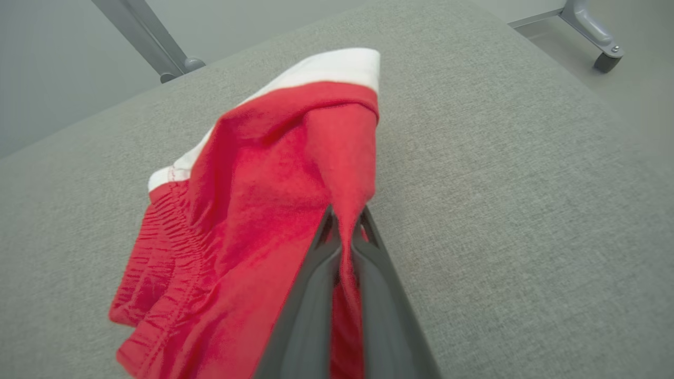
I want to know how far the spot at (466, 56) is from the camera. Depth: 22.6 cm.
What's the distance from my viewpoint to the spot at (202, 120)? Depth: 23.4 cm.
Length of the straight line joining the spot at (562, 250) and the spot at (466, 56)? 17.3 cm
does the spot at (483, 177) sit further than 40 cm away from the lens Nope.
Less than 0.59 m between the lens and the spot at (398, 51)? Yep.
